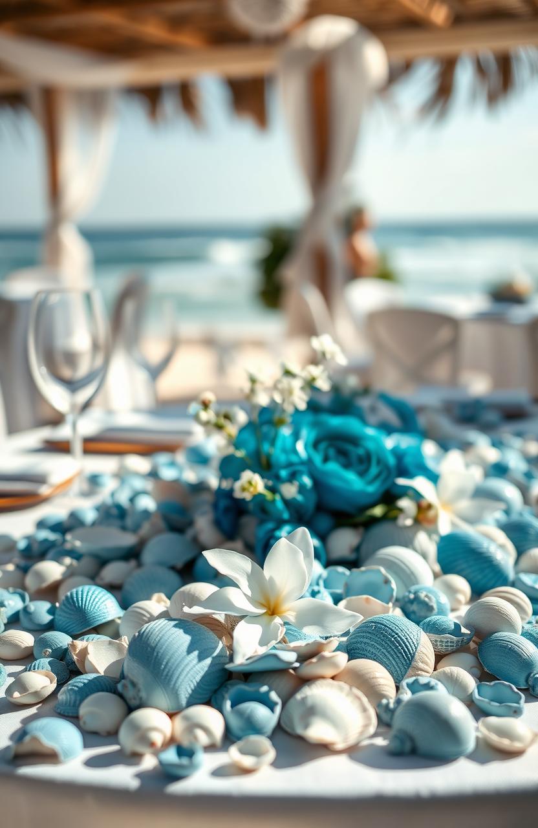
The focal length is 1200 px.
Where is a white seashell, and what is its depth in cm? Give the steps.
Pixel: (330, 715)
Endpoints: (283, 709), (377, 720)
Size in pixels = √((377 − 283)² + (720 − 709)²) = 95 px
Physical size ≈ 5.3 cm
Distance = focal length × physical size / size in pixels = 1200 × 5.3 / 95 = 66.9 cm
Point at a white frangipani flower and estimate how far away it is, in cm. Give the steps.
Pixel: (271, 596)
Endpoints: (191, 608), (361, 616)
Size in pixels = √((361 − 191)² + (616 − 608)²) = 170 px
Physical size ≈ 10.8 cm
Distance = focal length × physical size / size in pixels = 1200 × 10.8 / 170 = 76.2 cm
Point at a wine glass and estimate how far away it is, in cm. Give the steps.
Pixel: (68, 352)
Endpoints: (66, 288), (77, 488)
Size in pixels = √((77 − 66)² + (488 − 288)²) = 200 px
Physical size ≈ 18.4 cm
Distance = focal length × physical size / size in pixels = 1200 × 18.4 / 200 = 110.4 cm
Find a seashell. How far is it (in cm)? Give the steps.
Pixel: (173, 665)
Endpoints: (120, 682), (225, 648)
Size in pixels = √((225 − 120)² + (682 − 648)²) = 110 px
Physical size ≈ 6.5 cm
Distance = focal length × physical size / size in pixels = 1200 × 6.5 / 110 = 70.9 cm
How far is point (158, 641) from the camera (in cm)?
70.9
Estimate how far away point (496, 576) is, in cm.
87.3
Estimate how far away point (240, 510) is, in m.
0.947
